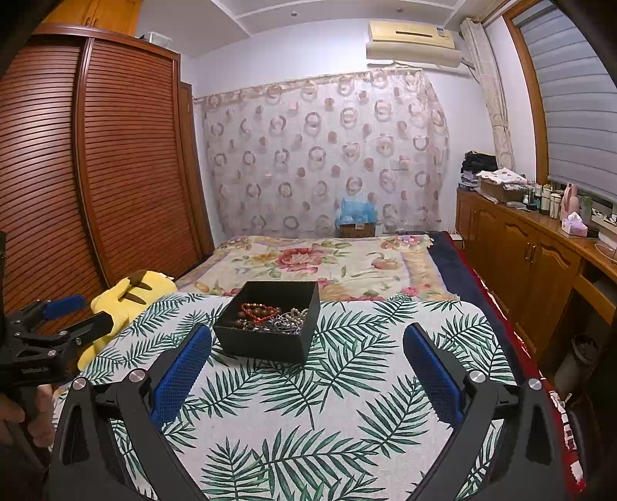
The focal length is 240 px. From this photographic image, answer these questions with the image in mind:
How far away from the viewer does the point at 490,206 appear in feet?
4.273

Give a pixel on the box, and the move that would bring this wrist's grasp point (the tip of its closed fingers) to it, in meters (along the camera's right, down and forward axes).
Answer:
(266,341), offset (-0.053, 0.067, 0.159)

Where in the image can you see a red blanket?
[555,401]

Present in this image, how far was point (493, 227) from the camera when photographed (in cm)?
129.5

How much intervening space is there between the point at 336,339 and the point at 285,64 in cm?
237.3

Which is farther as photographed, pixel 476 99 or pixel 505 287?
pixel 476 99

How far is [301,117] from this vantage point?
6.098ft

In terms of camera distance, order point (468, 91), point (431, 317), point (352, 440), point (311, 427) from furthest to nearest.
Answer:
point (468, 91) > point (431, 317) > point (311, 427) > point (352, 440)

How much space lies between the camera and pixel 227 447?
18.6 centimetres

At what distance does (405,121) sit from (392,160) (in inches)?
15.49

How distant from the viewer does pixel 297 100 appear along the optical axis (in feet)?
5.887

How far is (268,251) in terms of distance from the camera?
143.2 cm

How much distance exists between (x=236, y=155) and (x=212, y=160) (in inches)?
10.91

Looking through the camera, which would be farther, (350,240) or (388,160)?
(388,160)

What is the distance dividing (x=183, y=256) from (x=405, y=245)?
4.286 feet

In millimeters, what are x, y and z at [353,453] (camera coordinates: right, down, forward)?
(45, 190, 173)

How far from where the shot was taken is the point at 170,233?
1165 millimetres

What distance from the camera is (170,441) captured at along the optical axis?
18.2 centimetres

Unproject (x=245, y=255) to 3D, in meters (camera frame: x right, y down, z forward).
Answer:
(-0.363, -0.028, 1.374)

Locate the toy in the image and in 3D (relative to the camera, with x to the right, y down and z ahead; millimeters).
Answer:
(127, 297), at (-609, 126, 632)
